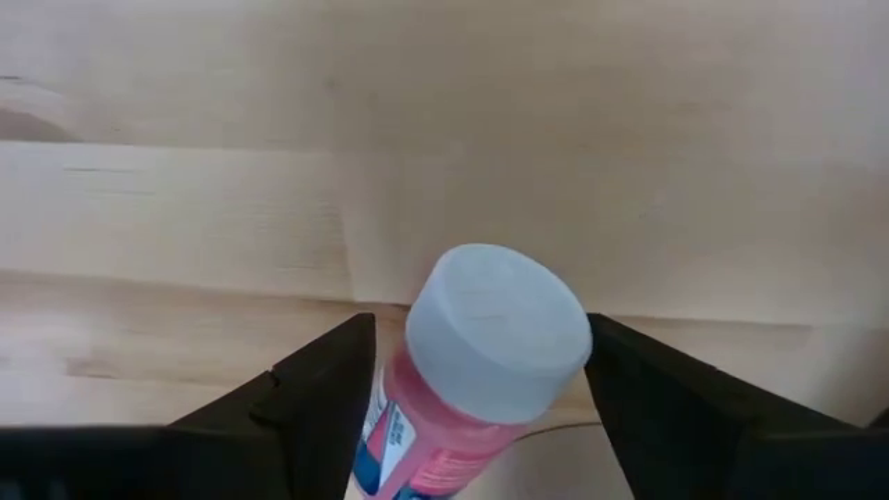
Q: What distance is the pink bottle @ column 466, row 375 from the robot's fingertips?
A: Distance from the fingertips to the pink bottle @ column 466, row 375: 0.02 m.
